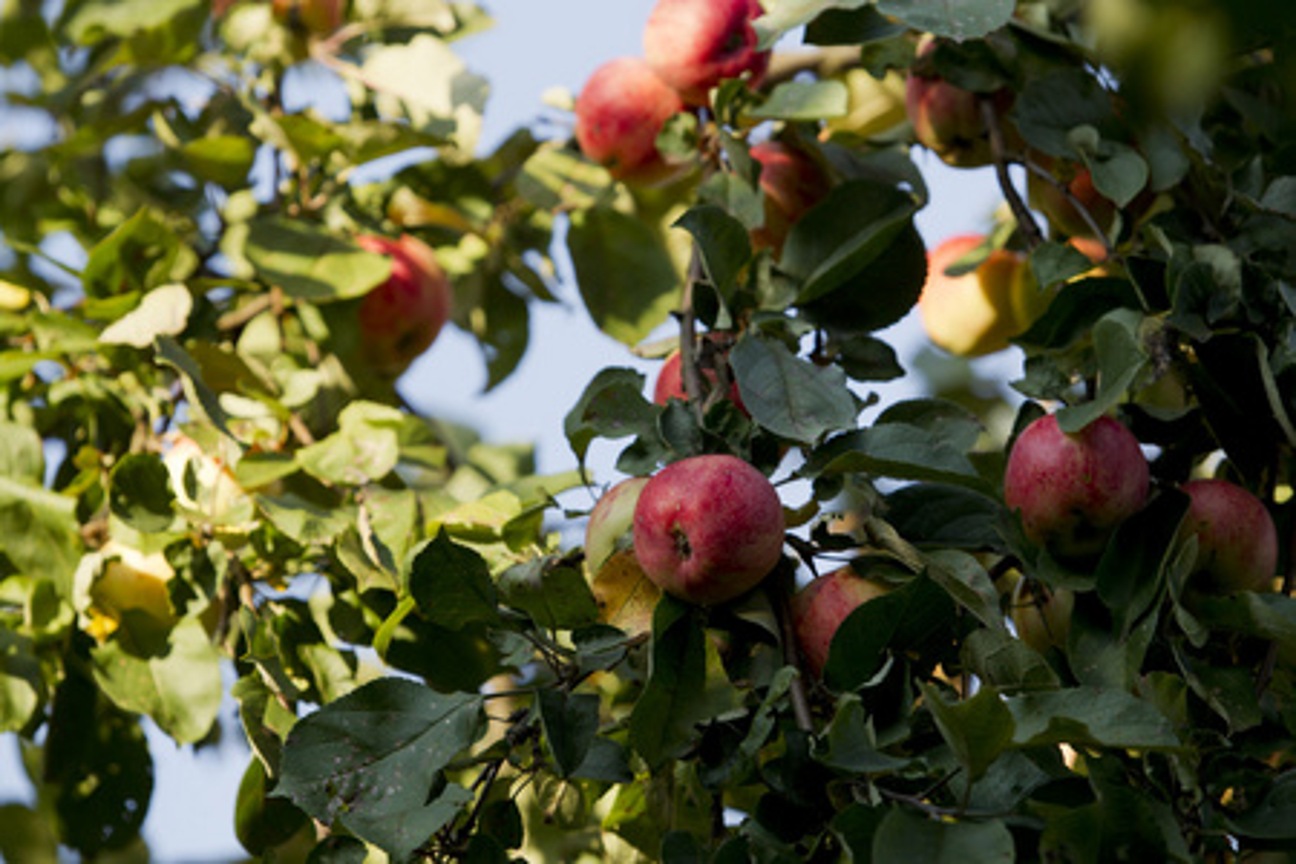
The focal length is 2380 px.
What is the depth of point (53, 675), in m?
1.474
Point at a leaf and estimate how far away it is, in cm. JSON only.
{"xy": [678, 684], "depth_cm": 104.9}
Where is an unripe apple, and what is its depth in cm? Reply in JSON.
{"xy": [1075, 485], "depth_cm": 112.5}
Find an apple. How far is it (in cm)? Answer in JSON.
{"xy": [707, 528], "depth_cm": 105.8}
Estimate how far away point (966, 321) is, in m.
1.671
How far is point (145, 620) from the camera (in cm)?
143.5
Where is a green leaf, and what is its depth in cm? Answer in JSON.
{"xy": [1090, 721], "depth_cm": 97.6}
